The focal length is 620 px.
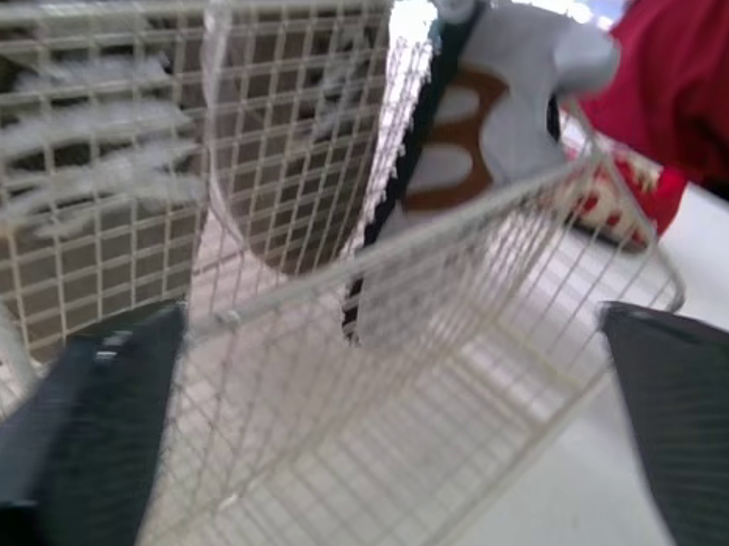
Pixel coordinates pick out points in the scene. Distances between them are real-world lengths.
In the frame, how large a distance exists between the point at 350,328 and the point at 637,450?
0.201 meters

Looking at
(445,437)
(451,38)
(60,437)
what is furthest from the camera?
(445,437)

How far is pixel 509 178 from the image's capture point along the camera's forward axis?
25.0 centimetres

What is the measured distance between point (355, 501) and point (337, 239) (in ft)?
0.412

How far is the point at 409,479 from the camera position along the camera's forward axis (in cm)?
30.0

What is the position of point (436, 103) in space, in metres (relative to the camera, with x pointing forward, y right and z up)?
(0.256, 0.029, 0.070)

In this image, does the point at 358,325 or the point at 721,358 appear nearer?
the point at 721,358

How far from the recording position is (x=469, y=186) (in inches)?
10.07

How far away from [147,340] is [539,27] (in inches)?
8.94

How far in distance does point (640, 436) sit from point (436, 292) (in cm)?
19.6

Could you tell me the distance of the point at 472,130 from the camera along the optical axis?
0.824ft

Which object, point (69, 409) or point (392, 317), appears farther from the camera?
point (392, 317)

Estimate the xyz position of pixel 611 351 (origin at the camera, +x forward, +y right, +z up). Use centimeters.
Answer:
(10.2, 4.0, -1.3)

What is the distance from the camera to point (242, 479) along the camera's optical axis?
27.2 cm

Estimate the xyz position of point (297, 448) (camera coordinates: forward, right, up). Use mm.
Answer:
(292, -32, -83)

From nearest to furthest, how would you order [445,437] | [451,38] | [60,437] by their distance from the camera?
[60,437], [451,38], [445,437]

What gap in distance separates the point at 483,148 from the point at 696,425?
0.185 m

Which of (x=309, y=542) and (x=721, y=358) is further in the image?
(x=309, y=542)

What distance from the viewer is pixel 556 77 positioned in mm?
243

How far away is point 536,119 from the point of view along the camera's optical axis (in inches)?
9.63

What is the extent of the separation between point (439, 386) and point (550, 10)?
202 mm

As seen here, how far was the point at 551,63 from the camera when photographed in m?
0.245

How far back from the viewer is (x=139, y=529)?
7.4 centimetres
